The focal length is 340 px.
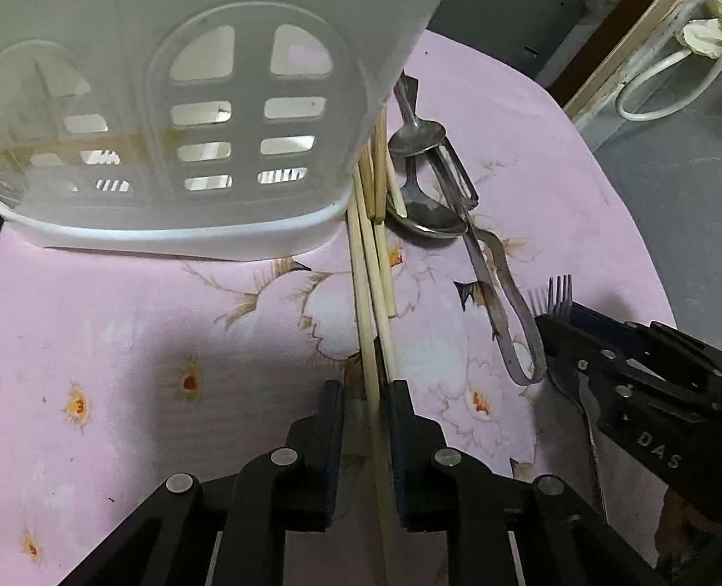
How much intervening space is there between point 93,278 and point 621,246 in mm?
391

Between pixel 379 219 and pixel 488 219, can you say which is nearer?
pixel 379 219

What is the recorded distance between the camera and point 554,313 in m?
0.18

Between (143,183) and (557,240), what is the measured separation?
253mm

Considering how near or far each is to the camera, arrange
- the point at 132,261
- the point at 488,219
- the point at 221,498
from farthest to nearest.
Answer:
the point at 488,219 → the point at 132,261 → the point at 221,498

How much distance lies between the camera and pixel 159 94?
0.07 meters

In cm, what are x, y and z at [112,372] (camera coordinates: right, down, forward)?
(-10.8, 3.3, 11.6)

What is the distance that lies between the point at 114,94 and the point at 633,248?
1.274 feet

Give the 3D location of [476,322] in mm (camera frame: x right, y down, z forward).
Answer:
(60, 15, 170)

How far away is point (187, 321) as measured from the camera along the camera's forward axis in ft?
0.44

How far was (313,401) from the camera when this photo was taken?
0.14 metres

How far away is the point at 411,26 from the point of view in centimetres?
6.7

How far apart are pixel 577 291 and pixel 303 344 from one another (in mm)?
187

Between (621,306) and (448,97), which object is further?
(448,97)

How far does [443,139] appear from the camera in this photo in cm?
19.8

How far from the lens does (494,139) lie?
0.24 m

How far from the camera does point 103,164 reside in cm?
9.5

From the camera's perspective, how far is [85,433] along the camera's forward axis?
4.01 inches

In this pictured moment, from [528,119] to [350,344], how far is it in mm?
297

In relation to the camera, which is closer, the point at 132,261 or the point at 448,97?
the point at 132,261

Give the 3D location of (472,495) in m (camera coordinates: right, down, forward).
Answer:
(0.024, 0.043, 0.061)

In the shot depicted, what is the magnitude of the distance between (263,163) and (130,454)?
0.13 m

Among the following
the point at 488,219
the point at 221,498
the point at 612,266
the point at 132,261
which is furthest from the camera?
the point at 612,266
